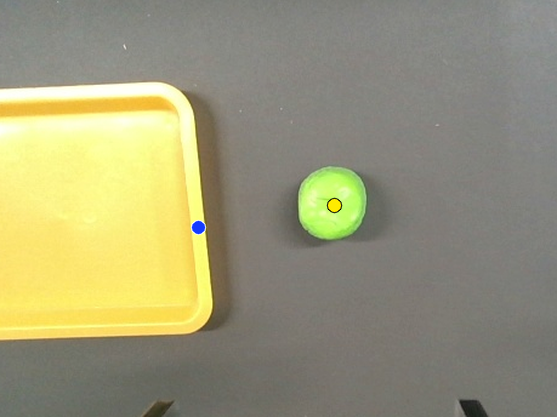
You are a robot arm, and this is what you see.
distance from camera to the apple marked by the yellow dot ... 44.6 cm.
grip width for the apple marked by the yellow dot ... 6.6 cm.
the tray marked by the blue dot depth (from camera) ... 49.2 cm.
